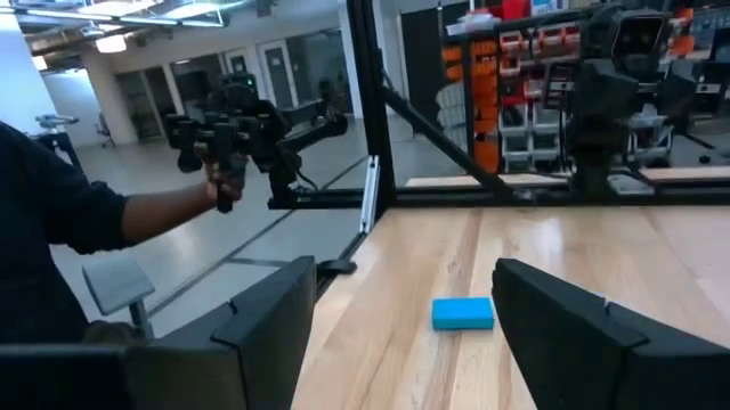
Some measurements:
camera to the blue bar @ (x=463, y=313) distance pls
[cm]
38.0
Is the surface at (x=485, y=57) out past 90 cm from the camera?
Yes
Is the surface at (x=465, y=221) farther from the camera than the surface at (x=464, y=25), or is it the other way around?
surface at (x=464, y=25)
